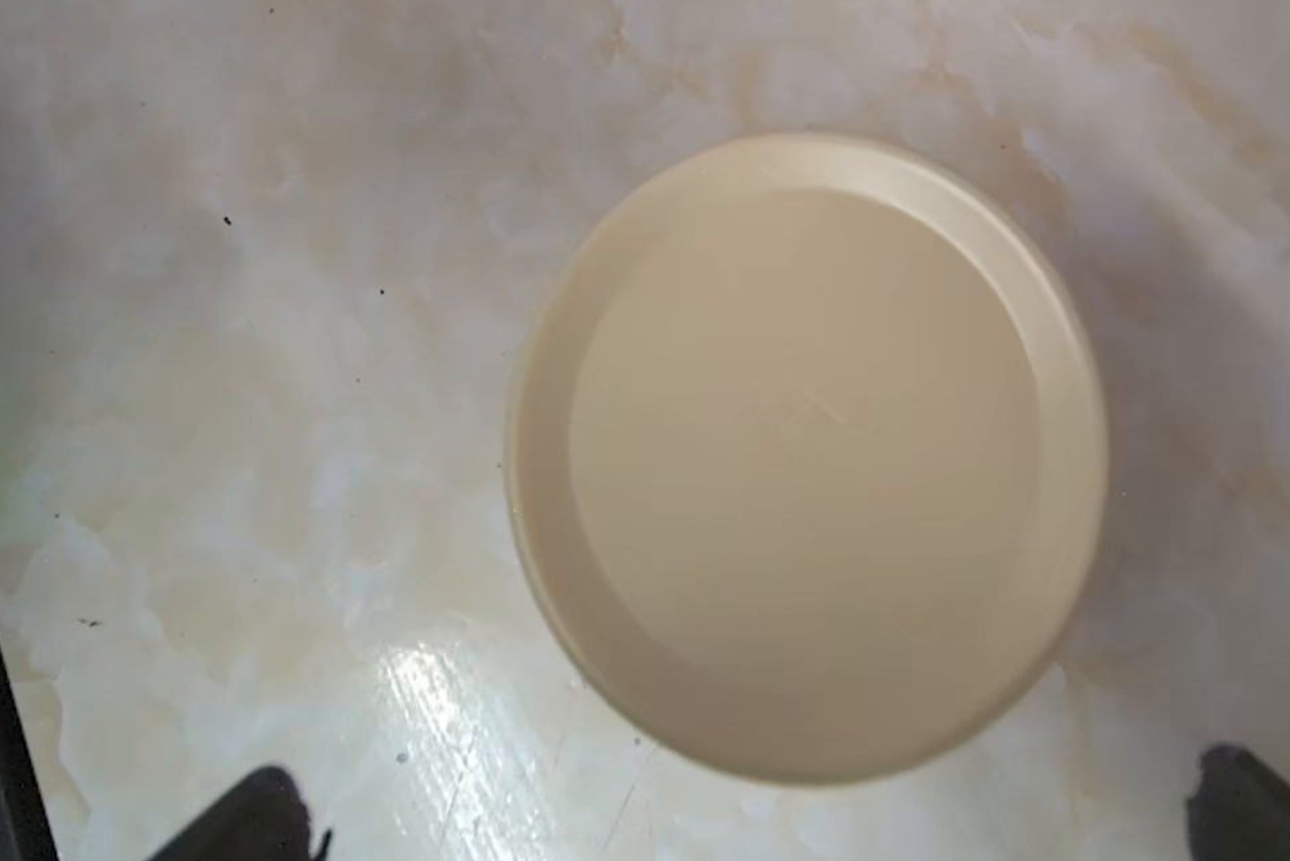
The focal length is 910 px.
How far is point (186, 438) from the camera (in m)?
0.248
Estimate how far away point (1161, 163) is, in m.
0.239
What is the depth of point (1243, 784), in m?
0.087
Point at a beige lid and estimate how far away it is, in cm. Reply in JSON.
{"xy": [804, 448], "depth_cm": 11.6}
